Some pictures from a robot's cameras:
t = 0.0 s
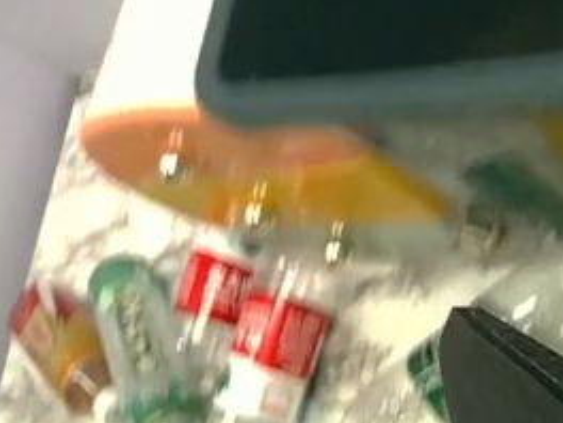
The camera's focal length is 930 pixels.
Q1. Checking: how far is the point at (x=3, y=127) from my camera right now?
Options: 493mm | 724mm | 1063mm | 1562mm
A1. 1063mm

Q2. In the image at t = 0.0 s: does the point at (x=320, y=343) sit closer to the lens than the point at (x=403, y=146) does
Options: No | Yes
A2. No

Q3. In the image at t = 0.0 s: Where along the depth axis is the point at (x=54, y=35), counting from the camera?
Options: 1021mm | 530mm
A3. 1021mm

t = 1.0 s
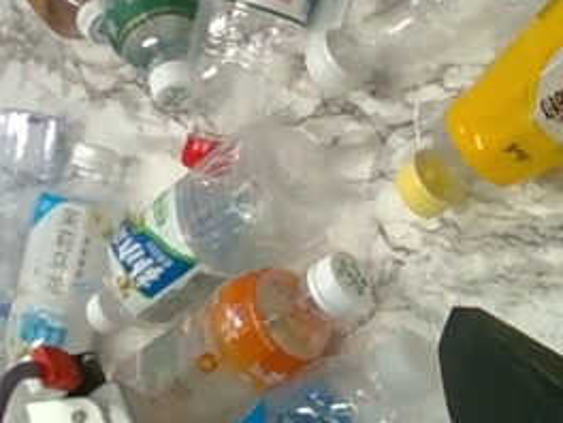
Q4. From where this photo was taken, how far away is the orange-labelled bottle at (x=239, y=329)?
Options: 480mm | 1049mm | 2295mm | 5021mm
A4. 480mm

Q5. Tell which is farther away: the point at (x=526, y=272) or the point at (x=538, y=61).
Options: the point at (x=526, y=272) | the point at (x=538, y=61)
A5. the point at (x=526, y=272)

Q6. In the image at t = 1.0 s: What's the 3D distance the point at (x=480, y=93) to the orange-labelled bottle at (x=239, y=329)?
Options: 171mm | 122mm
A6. 171mm

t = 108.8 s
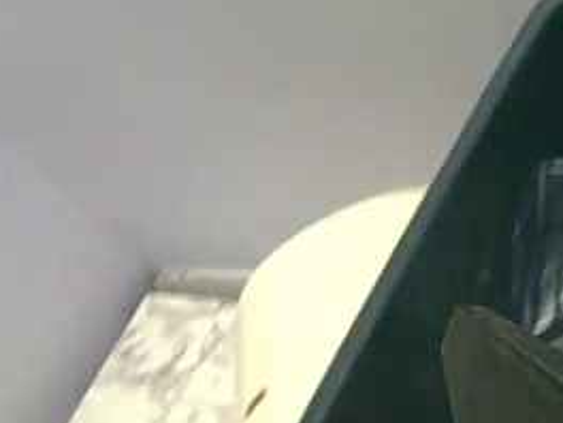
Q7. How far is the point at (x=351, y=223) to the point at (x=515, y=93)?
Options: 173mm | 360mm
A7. 173mm

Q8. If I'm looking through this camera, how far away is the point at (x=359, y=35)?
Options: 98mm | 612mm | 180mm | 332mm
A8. 612mm

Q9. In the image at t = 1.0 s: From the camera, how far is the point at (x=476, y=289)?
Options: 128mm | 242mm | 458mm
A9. 458mm

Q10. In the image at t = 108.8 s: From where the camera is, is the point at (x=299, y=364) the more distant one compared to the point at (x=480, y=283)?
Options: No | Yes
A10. Yes

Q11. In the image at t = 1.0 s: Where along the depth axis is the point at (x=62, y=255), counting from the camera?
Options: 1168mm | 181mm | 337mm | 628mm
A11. 628mm

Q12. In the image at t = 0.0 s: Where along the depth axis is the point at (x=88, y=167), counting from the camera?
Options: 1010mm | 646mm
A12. 1010mm

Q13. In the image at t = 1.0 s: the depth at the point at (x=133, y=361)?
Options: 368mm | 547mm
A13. 547mm

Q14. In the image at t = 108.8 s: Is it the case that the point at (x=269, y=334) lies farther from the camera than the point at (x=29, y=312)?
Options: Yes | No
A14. No

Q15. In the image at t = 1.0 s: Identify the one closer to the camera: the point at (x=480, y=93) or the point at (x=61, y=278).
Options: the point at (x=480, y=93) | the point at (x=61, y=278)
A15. the point at (x=480, y=93)

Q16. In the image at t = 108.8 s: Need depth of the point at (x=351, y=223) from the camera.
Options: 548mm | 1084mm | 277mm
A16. 548mm

